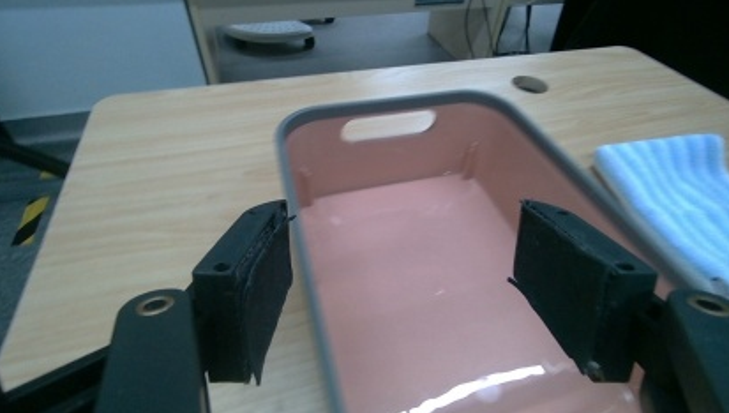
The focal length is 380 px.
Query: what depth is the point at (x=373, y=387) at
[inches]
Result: 9.4 inches
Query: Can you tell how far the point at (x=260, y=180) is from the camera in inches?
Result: 14.5 inches
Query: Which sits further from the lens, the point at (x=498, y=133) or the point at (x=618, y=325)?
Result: the point at (x=498, y=133)
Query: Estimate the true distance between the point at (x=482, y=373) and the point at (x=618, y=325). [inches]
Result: 7.8 inches
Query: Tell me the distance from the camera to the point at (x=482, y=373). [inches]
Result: 9.7 inches
